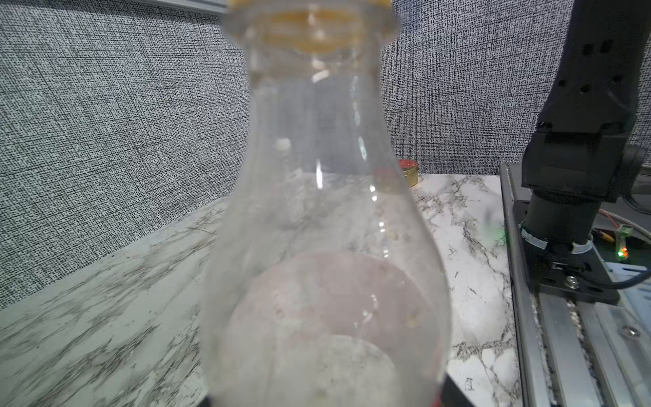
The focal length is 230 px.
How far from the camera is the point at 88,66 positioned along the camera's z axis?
457 mm

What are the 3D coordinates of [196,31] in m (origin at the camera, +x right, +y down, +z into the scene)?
(-0.359, -0.433, 0.598)

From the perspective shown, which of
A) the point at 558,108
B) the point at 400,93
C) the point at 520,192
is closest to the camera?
the point at 558,108

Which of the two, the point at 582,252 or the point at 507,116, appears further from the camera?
the point at 507,116

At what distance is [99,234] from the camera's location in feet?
1.621

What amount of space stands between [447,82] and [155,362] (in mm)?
695

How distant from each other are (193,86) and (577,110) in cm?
75.3

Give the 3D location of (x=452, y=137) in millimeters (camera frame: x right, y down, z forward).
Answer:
(302, -165, 578)

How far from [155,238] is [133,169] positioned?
0.165m

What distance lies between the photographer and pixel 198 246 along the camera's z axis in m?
0.451

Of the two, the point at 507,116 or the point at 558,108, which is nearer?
the point at 558,108

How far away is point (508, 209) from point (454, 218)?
8.7cm

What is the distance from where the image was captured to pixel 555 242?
0.939 feet

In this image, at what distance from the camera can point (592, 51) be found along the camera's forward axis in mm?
197

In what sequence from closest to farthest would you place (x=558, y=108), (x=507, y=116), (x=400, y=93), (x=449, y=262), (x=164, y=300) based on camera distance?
1. (x=558, y=108)
2. (x=449, y=262)
3. (x=164, y=300)
4. (x=507, y=116)
5. (x=400, y=93)

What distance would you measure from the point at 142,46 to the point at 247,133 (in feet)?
0.981

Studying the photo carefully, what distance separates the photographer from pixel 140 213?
0.547 m

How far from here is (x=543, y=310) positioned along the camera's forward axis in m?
0.229

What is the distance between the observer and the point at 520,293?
248 millimetres

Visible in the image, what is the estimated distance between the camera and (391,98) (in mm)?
608

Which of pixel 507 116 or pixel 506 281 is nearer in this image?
pixel 506 281

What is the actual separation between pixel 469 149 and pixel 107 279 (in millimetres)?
801

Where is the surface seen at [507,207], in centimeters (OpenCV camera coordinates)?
(29.8, 0.0, 38.9)
